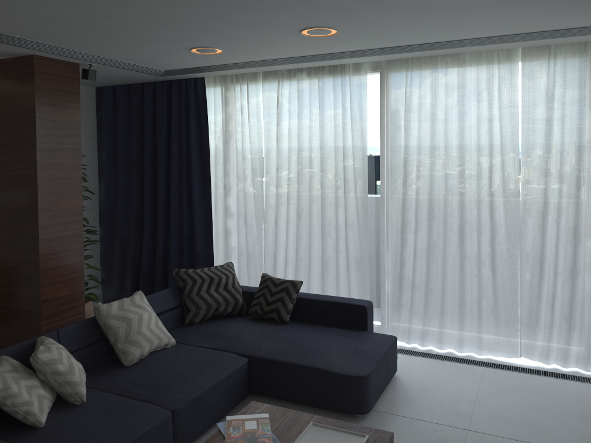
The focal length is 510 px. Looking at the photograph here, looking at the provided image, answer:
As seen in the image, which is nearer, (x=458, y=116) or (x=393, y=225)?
(x=458, y=116)

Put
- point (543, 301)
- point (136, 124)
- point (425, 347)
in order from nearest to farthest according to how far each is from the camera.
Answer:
point (543, 301) → point (425, 347) → point (136, 124)

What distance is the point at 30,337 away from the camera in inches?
173

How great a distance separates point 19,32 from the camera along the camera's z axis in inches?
132

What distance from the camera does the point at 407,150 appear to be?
443cm

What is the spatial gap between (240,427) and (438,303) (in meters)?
2.46

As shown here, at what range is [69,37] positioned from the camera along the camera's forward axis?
3.51 metres

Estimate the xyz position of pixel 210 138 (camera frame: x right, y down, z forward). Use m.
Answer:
(-0.91, -0.89, 5.43)

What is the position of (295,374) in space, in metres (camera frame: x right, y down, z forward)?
(0.00, 1.03, 3.57)

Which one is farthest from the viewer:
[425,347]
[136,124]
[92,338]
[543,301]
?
[136,124]

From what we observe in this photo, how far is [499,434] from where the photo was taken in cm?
323

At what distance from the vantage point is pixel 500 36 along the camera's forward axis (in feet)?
11.7

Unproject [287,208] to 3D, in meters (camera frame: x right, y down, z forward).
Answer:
(-0.08, -0.13, 5.11)

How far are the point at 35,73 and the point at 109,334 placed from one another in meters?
2.21

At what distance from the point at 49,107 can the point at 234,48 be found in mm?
1667

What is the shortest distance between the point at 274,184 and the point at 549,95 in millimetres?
2615

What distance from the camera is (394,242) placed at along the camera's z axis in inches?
184

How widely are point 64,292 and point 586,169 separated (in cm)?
440

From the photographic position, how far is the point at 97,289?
620cm

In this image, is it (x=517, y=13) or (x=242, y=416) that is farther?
(x=517, y=13)

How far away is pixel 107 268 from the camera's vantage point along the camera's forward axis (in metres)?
6.17

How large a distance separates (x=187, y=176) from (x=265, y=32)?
2480mm
